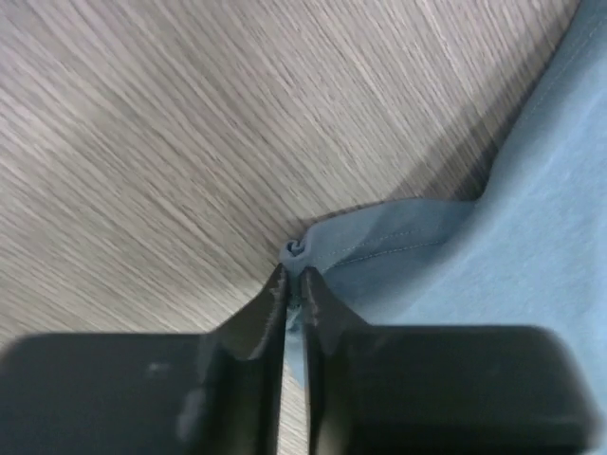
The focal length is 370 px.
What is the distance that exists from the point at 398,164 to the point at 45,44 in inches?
4.83

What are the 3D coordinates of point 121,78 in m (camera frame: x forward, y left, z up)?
(0.115, 0.057, 0.047)

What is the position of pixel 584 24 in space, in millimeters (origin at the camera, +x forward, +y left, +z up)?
(141, -107, 79)

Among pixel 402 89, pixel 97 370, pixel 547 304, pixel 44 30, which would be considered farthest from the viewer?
pixel 547 304

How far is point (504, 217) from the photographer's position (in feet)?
0.534

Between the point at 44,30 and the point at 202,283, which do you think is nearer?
the point at 44,30

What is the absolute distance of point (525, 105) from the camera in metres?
0.150

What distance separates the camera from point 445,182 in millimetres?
154

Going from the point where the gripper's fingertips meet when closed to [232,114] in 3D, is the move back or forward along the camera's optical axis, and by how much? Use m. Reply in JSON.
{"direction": "back", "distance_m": 0.023}

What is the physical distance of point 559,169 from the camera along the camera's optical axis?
160 millimetres

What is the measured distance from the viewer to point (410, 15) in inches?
5.03

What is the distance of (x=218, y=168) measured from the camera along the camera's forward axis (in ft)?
0.431

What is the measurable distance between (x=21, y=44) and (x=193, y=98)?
4.9cm

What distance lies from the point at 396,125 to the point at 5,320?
161 millimetres

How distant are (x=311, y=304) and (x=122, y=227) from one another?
0.075 meters

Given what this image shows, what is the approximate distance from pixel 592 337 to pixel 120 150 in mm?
259

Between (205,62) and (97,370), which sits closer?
(97,370)

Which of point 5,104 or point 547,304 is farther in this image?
point 547,304

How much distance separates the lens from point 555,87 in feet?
0.479

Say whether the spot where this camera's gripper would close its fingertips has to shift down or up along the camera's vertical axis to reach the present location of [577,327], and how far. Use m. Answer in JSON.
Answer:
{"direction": "down", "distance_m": 0.037}

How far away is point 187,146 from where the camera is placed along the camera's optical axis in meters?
0.127

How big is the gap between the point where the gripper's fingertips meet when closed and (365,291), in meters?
0.033

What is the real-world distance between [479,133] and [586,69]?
4.5 centimetres

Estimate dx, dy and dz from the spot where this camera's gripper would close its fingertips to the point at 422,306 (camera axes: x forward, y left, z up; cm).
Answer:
(2.5, -5.9, -1.8)

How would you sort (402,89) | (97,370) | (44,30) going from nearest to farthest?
(97,370) → (44,30) → (402,89)

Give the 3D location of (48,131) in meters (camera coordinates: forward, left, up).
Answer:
(0.116, 0.080, 0.031)

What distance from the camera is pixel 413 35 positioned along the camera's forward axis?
130 mm
